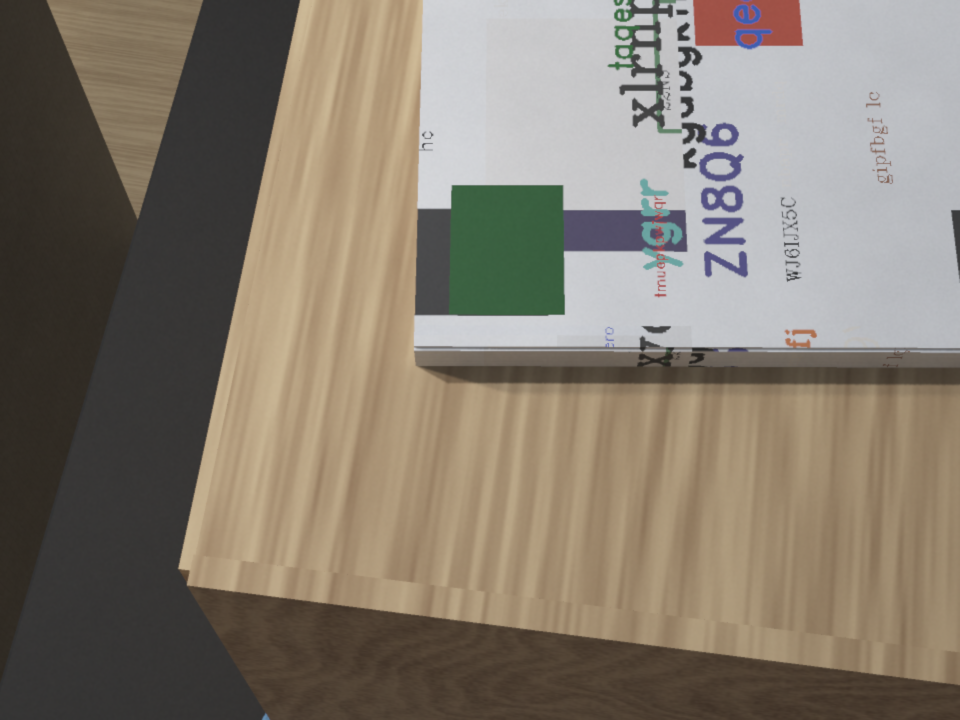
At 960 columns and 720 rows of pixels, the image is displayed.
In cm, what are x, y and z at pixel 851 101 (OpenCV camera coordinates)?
(11.7, -8.1, 52.2)

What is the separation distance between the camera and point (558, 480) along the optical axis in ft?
1.593

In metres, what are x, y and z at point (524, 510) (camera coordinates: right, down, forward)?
(0.013, 0.044, 0.482)

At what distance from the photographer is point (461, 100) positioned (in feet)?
1.719

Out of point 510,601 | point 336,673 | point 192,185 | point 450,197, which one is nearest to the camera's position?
point 510,601

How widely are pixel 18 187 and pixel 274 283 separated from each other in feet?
3.265

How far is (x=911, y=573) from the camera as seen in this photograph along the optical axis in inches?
18.62

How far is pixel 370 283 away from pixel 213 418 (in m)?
0.064

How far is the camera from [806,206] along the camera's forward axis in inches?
19.97

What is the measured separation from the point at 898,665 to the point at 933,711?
0.128 feet

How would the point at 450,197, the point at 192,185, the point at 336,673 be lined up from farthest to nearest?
1. the point at 192,185
2. the point at 336,673
3. the point at 450,197

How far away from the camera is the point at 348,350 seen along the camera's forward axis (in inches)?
19.80

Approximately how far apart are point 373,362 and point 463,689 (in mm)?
121

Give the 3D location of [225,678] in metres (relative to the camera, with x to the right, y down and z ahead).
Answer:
(-0.130, 0.163, 0.851)

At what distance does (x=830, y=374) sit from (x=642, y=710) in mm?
129

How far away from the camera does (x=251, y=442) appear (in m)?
0.491

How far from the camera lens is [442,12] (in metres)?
0.537

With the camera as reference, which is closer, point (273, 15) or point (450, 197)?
point (450, 197)

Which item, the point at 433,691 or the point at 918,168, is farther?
the point at 433,691

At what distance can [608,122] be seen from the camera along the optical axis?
52.0 cm

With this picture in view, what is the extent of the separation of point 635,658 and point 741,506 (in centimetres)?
5.4

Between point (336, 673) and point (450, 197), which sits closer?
point (450, 197)

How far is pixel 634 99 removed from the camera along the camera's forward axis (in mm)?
523
